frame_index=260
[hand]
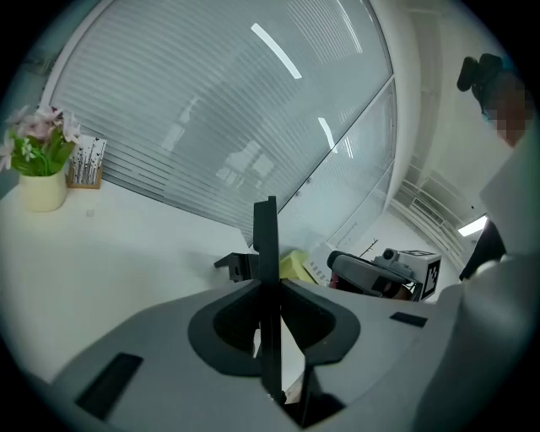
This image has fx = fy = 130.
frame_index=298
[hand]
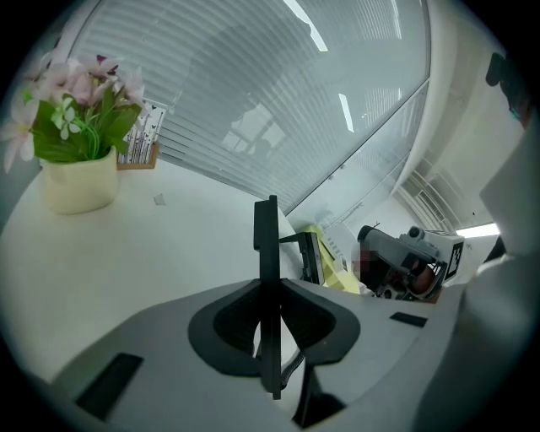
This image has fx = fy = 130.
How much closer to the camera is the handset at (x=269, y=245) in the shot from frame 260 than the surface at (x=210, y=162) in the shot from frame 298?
26.2 cm.

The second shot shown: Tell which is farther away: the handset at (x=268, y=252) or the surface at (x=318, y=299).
The handset at (x=268, y=252).

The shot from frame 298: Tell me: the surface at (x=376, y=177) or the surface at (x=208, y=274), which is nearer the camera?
The surface at (x=208, y=274).

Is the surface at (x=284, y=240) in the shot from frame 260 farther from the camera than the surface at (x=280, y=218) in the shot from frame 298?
Yes.

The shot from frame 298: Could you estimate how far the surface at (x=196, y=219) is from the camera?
Approximately 24.4 cm.

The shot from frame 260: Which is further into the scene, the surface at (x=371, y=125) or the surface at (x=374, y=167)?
The surface at (x=374, y=167).

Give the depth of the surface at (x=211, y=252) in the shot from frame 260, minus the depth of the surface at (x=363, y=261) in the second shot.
22.4 cm.

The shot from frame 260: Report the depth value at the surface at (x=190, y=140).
Approximately 32.7 cm.

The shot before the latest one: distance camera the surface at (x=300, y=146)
Approximately 53.7 cm.

